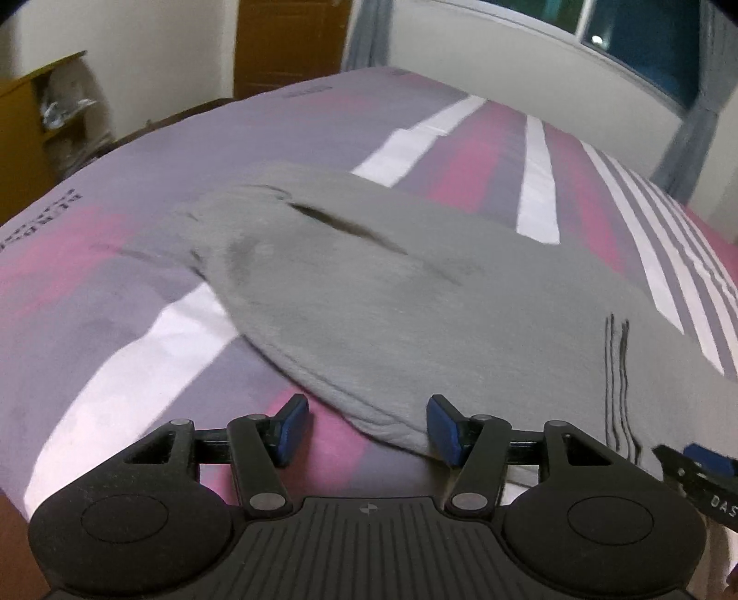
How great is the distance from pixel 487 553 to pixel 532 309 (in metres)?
0.224

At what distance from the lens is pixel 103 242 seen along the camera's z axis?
0.218 m

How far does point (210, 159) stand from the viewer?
0.325 meters

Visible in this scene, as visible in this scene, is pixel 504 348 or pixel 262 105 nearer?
pixel 504 348

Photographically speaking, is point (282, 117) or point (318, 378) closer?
point (318, 378)

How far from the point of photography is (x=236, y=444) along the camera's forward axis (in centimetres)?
8.3

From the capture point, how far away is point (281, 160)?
1.112 feet

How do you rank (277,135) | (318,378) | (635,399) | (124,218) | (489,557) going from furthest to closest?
1. (277,135)
2. (124,218)
3. (635,399)
4. (318,378)
5. (489,557)

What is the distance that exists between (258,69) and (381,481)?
8.167 feet

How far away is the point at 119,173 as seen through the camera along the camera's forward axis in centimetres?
28.7

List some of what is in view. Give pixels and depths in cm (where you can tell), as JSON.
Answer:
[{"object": "wooden shelf", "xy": [32, 116]}, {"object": "dark pocket slit", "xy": [342, 222], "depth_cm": 25.2}]

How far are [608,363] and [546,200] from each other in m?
0.292

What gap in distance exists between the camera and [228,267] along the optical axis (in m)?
0.200

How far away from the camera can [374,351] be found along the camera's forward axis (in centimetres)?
19.4

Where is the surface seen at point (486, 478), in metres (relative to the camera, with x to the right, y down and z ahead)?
(0.026, 0.036, 0.068)

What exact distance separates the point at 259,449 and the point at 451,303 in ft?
0.573

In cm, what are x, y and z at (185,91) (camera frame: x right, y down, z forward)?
(-121.0, -148.2, 163.9)

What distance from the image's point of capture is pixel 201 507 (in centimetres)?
5.4
